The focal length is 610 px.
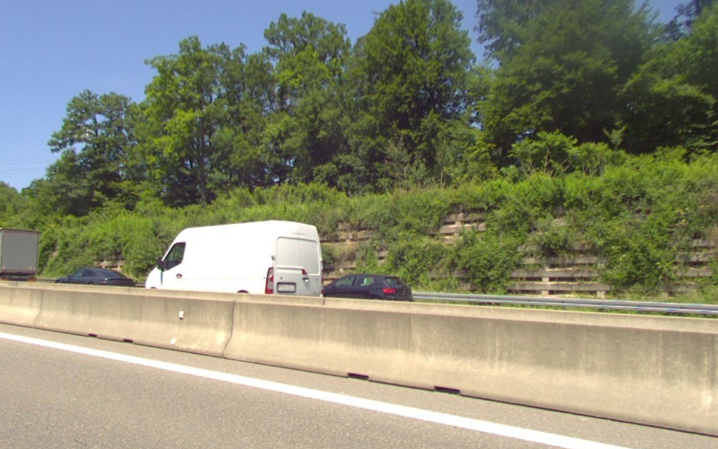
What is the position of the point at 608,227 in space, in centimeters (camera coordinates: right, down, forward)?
(1082, 16, 2817)

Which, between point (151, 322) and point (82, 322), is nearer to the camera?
point (151, 322)

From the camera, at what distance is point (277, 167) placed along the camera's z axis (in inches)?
2480

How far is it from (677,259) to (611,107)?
65.2ft

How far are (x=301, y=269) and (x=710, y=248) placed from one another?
65.0 ft

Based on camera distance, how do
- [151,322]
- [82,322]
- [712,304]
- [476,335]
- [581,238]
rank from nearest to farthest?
[476,335], [151,322], [82,322], [712,304], [581,238]

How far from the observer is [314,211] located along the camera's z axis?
129 ft

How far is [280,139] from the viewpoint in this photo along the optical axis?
6297cm

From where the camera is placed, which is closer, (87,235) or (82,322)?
(82,322)

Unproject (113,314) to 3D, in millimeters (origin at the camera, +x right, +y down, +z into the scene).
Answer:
(-4403, 1565, 10606)

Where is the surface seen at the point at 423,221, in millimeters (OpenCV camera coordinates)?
(3430, -164, 34248)

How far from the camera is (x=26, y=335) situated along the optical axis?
11.3 m

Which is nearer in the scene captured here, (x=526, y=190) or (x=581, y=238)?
(x=581, y=238)

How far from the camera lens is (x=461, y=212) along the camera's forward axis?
3331 centimetres

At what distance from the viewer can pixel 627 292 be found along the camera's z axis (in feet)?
89.2

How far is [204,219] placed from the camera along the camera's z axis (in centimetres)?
4476

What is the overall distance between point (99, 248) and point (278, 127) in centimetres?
1975

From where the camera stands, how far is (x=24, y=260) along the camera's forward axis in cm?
3757

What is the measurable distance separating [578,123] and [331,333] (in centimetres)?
4608

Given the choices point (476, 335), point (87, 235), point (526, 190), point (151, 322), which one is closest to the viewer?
point (476, 335)

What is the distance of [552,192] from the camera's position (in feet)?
100

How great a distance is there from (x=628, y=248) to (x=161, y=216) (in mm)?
36888

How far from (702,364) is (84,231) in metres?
58.4
